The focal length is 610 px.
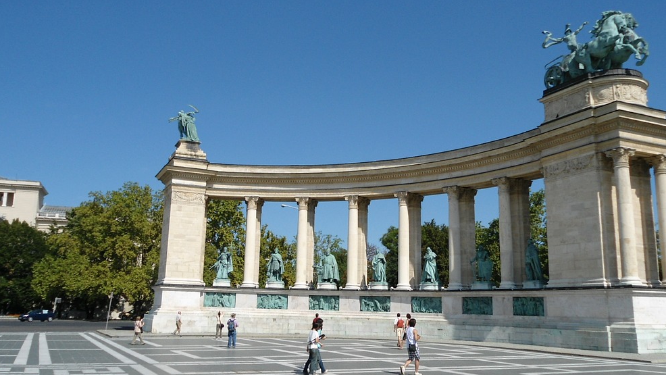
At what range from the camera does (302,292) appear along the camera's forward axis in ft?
143

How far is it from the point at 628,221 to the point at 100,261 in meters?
57.2

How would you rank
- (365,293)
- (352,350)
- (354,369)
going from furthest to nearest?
(365,293) > (352,350) > (354,369)

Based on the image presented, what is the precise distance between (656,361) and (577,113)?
13.5m

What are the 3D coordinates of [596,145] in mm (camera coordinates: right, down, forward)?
(13789, -2184, 31511)

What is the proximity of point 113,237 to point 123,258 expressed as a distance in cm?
283

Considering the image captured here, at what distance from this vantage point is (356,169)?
4384 centimetres

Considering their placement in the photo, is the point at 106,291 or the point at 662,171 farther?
the point at 106,291

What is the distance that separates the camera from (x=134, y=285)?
212ft

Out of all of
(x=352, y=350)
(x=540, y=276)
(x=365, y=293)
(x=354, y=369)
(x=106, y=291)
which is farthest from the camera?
(x=106, y=291)

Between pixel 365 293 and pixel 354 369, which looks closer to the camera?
pixel 354 369

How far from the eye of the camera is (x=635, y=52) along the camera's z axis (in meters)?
33.6

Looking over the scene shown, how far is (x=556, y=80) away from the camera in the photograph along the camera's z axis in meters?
36.0

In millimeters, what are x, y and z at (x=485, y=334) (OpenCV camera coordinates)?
(8897, 8567, 35010)

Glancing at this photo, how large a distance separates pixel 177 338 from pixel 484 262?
19337mm

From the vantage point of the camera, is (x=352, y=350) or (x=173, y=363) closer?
(x=173, y=363)

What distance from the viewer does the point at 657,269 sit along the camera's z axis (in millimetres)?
32877

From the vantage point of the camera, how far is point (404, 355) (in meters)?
26.8

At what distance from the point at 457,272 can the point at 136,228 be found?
4061 centimetres

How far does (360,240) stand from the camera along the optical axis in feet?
145

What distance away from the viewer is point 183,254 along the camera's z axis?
143 ft

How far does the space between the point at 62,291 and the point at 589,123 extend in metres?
63.6

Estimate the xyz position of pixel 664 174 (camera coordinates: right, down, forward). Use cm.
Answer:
(1741, -67, 3160)
